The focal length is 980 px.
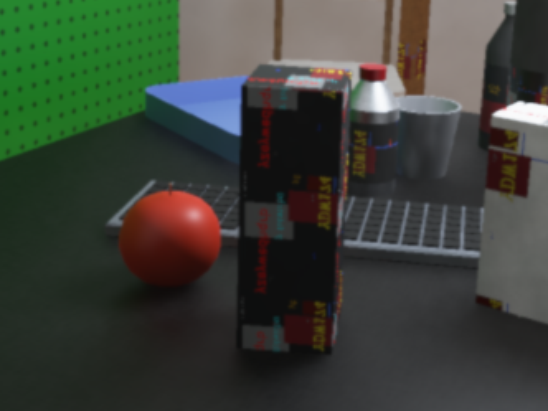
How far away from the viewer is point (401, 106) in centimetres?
115.3

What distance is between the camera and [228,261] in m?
0.893

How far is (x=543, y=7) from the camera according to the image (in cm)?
94.0

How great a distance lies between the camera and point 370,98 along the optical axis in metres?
1.033

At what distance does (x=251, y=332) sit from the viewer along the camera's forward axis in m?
0.736

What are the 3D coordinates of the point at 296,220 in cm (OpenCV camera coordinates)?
(1.6, 1.0, 70.1)

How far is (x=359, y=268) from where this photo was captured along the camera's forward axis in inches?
34.74

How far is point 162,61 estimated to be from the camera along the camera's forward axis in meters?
1.611

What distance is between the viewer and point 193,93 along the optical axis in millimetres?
1409

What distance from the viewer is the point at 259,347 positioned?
2.425 feet
